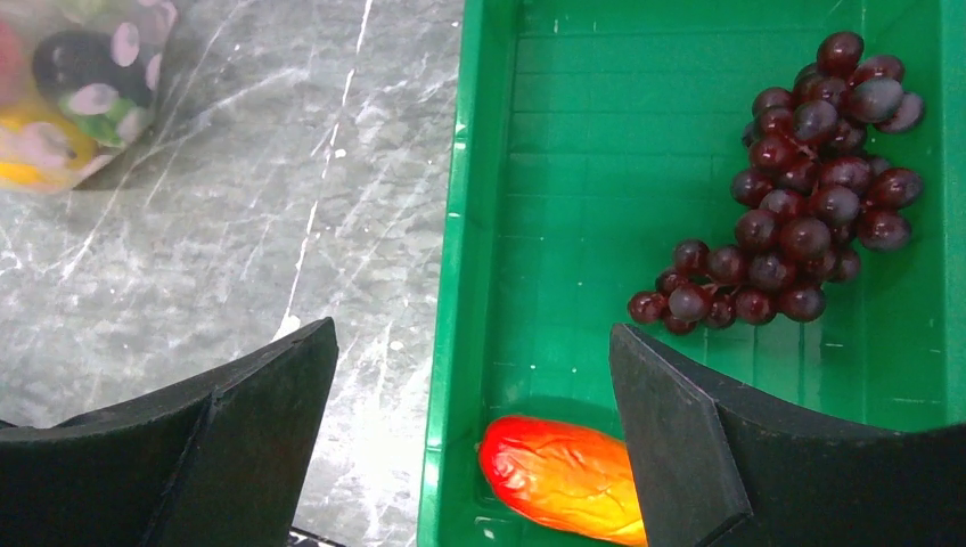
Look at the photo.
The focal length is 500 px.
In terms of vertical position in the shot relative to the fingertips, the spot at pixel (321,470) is further down.
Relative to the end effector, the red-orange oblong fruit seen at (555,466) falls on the right.
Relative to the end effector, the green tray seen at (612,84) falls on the right.
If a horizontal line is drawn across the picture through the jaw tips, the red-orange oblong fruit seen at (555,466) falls below it.
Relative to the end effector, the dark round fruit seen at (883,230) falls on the right.
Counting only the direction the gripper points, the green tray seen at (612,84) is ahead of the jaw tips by 217 mm.
